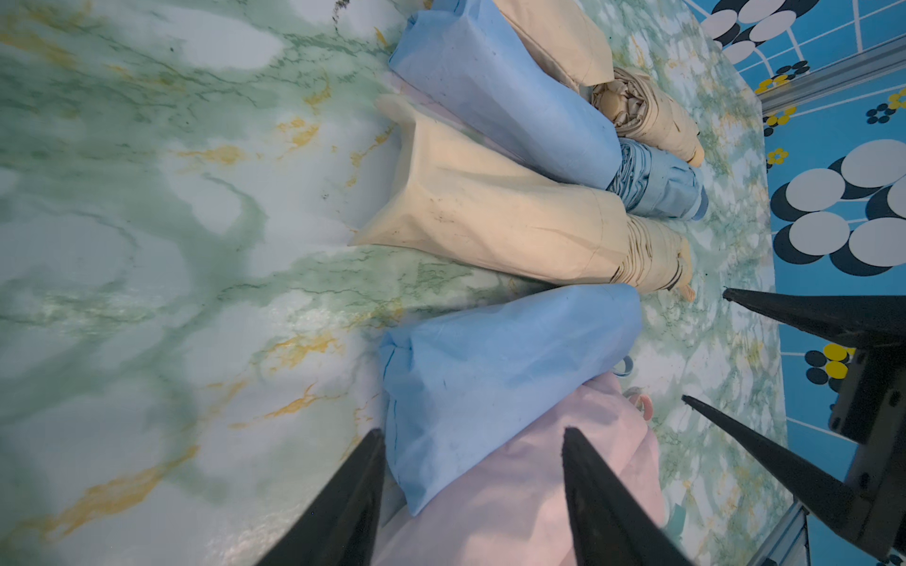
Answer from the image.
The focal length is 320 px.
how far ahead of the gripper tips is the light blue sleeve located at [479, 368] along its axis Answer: 0.045 m
